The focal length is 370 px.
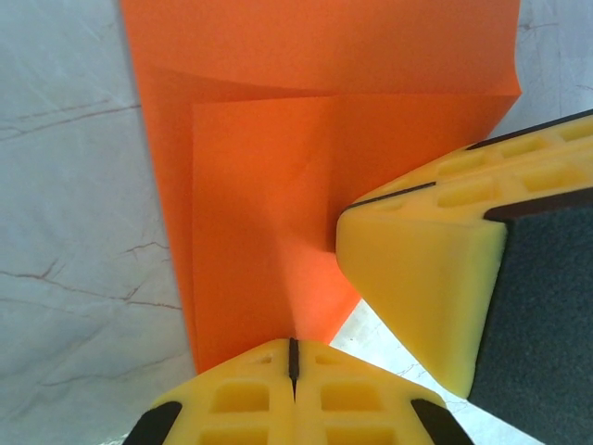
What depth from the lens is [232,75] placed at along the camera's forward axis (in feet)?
0.219

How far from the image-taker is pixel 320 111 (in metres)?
0.076

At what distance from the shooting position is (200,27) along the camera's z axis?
62 millimetres

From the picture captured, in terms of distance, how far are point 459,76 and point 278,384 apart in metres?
0.085

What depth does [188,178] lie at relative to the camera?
0.069 metres

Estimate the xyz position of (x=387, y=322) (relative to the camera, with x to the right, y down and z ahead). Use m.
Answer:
(0.020, 0.020, 0.075)

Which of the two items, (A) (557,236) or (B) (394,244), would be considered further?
(B) (394,244)

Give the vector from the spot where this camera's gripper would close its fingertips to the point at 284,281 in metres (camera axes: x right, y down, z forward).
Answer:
(-0.002, -0.022, -0.007)

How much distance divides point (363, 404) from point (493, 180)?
0.163 feet

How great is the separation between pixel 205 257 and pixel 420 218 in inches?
1.67

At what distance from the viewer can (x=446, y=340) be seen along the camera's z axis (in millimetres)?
62

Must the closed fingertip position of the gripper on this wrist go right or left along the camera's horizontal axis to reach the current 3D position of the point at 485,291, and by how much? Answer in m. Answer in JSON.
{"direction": "right", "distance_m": 0.029}

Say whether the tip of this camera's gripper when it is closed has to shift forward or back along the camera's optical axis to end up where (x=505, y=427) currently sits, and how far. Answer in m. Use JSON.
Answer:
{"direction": "forward", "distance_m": 0.080}

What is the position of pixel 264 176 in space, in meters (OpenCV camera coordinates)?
(-0.006, -0.010, 0.075)

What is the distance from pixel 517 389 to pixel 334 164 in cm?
5.4

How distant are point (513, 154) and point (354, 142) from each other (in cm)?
3.5

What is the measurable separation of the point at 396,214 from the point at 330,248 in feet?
0.077

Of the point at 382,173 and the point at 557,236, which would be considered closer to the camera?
the point at 557,236

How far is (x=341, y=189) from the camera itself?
0.277ft

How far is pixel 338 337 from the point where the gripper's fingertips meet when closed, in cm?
1.6

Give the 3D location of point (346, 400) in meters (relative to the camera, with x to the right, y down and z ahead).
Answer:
(0.011, 0.035, 0.072)

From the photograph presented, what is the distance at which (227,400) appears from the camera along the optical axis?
0.232ft

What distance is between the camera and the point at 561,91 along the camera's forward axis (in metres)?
0.115

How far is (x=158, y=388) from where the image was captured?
3.15 inches
